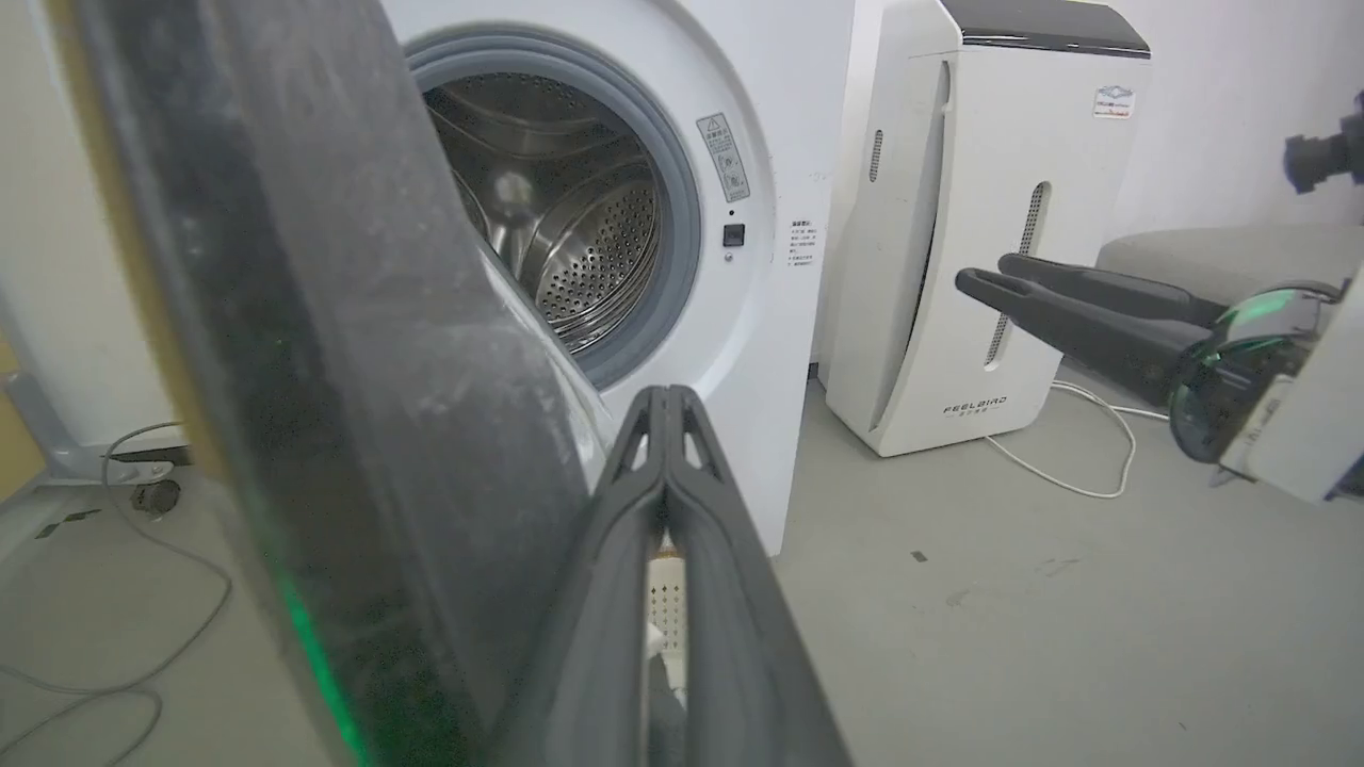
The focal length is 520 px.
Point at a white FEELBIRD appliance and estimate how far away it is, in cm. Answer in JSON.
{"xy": [980, 212], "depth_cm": 75.9}
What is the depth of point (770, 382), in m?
0.597
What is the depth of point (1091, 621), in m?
0.670
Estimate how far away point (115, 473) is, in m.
0.869
